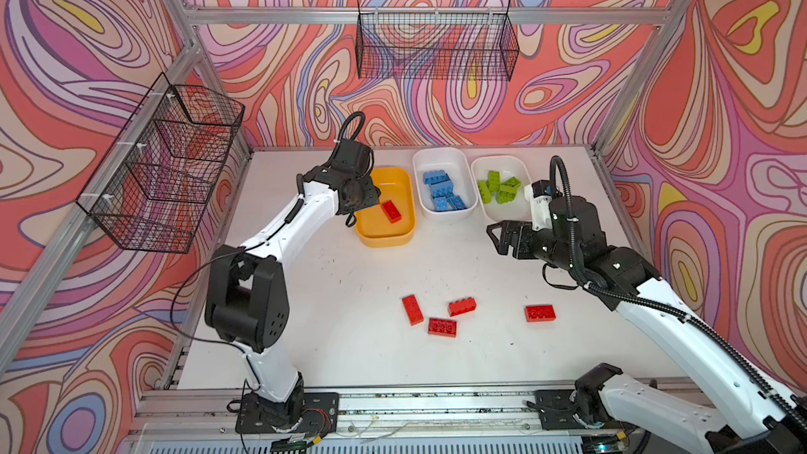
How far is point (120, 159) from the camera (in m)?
0.69
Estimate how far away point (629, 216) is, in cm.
113.0
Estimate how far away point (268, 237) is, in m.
0.51
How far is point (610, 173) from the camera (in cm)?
124.2
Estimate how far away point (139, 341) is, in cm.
77.1
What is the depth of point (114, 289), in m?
0.71
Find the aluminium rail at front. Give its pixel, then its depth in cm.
(379, 429), 73.7 cm
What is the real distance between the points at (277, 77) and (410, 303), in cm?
74.0
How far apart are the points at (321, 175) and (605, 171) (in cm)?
101.9
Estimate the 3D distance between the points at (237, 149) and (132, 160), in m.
0.54
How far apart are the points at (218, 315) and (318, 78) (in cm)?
77.2
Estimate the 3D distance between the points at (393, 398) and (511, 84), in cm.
89.7
